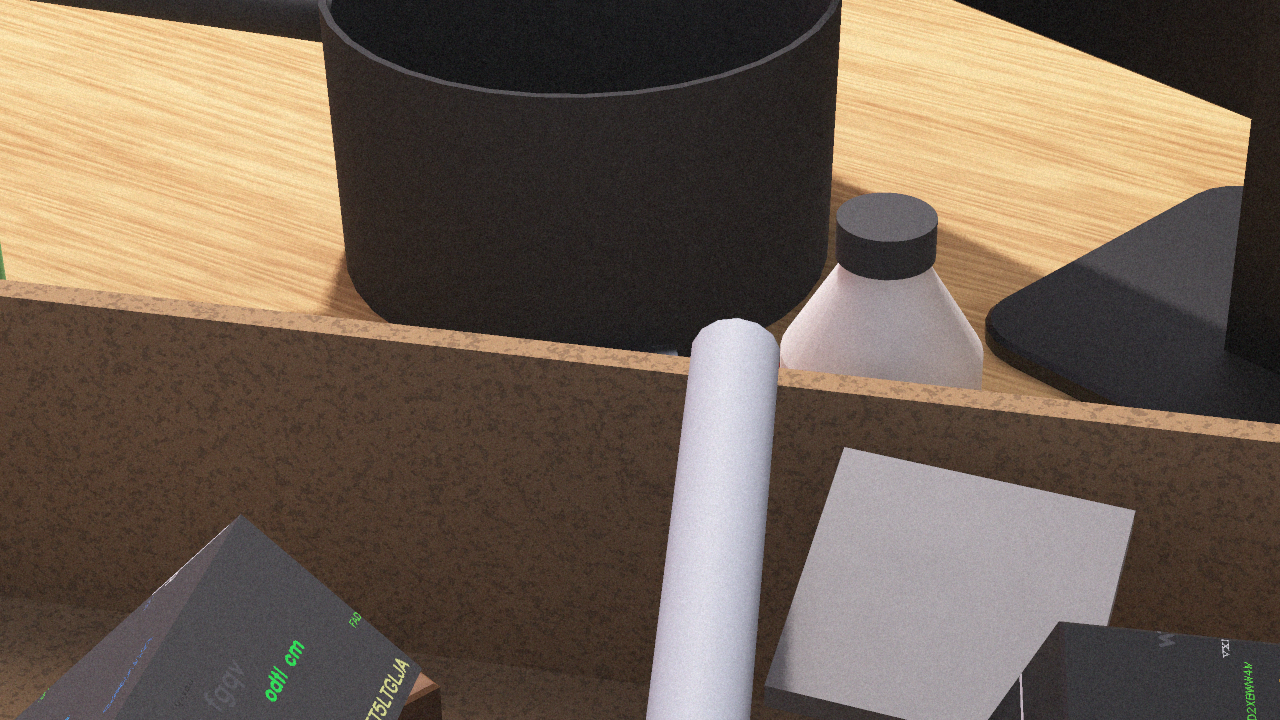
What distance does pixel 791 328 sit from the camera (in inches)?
32.89

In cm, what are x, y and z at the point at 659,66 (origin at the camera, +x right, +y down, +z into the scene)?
(0.8, -12.4, 116.3)

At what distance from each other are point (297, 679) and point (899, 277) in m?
0.242

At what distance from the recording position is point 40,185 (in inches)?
45.38

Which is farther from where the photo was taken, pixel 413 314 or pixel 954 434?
pixel 413 314

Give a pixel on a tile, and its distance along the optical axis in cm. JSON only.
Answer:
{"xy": [937, 591], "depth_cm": 73.1}

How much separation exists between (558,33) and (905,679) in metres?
0.509

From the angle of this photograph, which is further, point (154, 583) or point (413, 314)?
point (413, 314)

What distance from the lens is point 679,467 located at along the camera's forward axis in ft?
2.346

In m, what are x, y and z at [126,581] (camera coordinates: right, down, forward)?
(-0.166, 0.072, 0.888)

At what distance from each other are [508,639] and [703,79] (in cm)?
22.5

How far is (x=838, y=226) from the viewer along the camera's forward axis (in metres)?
0.808

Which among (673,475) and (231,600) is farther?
(673,475)

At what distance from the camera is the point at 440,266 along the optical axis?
1.016 meters

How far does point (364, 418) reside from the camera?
0.831 m

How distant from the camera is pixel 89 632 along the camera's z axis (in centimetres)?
88.7

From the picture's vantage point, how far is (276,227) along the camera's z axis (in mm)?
1120

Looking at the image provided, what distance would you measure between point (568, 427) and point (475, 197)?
0.196m
